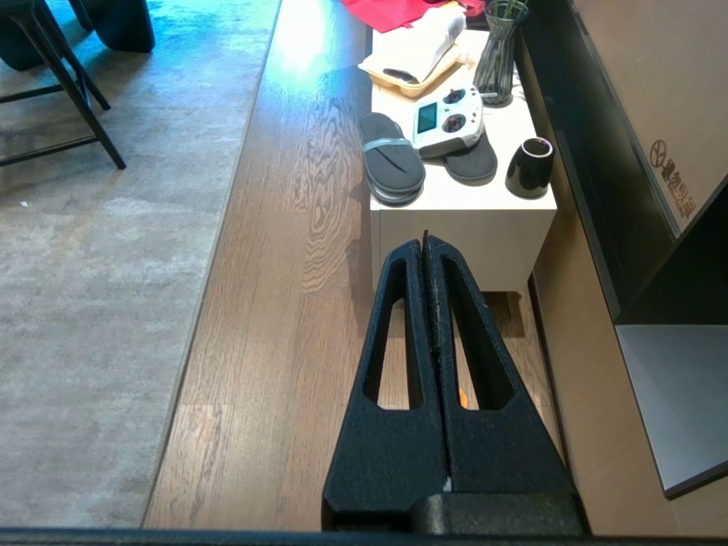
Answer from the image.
### Estimate the distance between the camera and the spot at pixel (x=629, y=196). Report lengths in cm. Return JSON.
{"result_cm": 83.1}

### camera to the spot at pixel (x=2, y=394) longer than camera to the spot at pixel (x=462, y=225)? Return JSON.
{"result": true}

### Between the spot at pixel (x=422, y=76) and the spot at pixel (x=629, y=196), what's the distance? Report lengths in cm. Return JSON.
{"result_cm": 59.1}

### Which is closer to where the photo was taken from, the spot at pixel (x=35, y=28) or the spot at pixel (x=422, y=101)? Return JSON.
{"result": "spot at pixel (x=422, y=101)"}

### Find the real distance, not the image one, between the spot at pixel (x=440, y=80) and the spot at pixel (x=422, y=101). Report lengths in cm. Return JSON.
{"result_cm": 15.4}

### Find the real distance, not the image one, between the spot at pixel (x=462, y=225) and the spot at pixel (x=35, y=28). Report lengths in cm. Return JSON.
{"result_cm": 125.1}

### How far does the camera sit from the spot at pixel (x=440, y=80)? Report lengths in cm. Return JSON.
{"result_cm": 123.9}

### how about the spot at pixel (x=422, y=76), is it farther than 270 centimeters from the camera
Return JSON.
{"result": false}

